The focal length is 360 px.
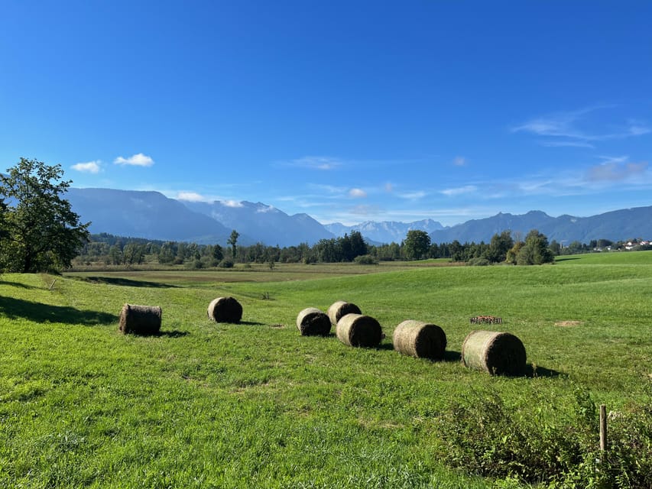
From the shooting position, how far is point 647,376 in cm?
1302

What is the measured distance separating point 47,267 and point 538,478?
64520 mm

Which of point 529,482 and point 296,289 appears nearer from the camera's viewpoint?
point 529,482

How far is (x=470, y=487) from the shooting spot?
6.12m

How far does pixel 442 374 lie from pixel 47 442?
11.8 metres

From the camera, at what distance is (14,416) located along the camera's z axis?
812 cm

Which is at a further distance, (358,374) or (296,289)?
(296,289)

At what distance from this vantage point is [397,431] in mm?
8312

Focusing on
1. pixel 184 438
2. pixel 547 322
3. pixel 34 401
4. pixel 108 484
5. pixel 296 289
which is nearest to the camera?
pixel 108 484

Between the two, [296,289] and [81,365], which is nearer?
[81,365]

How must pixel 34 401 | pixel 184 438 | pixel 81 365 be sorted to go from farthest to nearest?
1. pixel 81 365
2. pixel 34 401
3. pixel 184 438

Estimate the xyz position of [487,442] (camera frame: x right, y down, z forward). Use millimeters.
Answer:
(3038, 3736, 6727)

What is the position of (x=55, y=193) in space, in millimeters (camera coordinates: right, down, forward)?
(-40228, -7557, 53094)

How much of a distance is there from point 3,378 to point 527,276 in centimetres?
5872

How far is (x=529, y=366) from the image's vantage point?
1440 cm

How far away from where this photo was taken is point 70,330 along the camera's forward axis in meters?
17.4

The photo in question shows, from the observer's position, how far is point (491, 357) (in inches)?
519

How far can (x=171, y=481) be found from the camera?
19.9 feet

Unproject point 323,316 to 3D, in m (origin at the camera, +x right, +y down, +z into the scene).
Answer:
(-0.13, 4.16, 20.55)

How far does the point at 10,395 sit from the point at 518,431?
11896 mm

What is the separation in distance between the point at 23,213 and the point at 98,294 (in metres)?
27.1

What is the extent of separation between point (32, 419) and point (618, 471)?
11419 millimetres

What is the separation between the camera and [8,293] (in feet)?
81.4
